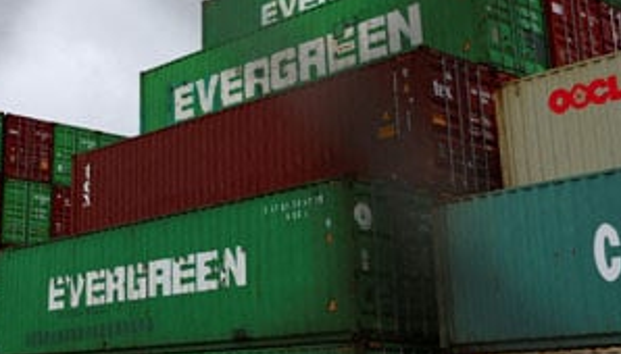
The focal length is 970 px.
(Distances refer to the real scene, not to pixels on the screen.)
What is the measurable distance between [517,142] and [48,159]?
84.5 feet

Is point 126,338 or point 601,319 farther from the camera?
point 126,338

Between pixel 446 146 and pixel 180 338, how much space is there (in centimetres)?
704

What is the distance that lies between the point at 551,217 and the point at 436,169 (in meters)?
3.19

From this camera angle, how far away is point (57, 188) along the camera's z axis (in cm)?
4142

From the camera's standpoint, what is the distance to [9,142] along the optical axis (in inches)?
1579

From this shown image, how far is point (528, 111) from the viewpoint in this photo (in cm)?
2133

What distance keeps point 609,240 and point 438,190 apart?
13.9 feet

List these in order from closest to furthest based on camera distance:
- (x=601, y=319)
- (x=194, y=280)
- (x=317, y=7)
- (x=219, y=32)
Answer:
(x=601, y=319) < (x=194, y=280) < (x=317, y=7) < (x=219, y=32)

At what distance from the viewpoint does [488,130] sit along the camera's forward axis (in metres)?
22.3

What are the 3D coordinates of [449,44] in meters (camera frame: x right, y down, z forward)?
(3.25, -3.17, 23.74)

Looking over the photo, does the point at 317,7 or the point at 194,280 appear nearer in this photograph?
the point at 194,280

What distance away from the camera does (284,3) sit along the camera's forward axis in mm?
29707

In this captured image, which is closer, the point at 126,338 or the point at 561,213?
the point at 561,213

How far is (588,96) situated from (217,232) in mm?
7986

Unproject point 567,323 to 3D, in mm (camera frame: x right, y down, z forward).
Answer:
(4361, 2512, 17713)

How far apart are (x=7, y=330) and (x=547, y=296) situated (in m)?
14.7

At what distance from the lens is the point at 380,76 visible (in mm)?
20801

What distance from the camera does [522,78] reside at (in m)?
22.3

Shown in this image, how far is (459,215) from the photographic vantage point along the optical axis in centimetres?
1966

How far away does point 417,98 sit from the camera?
20509 mm

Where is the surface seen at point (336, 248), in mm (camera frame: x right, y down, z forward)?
(466, 1380, 19100)

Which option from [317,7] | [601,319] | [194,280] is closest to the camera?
[601,319]
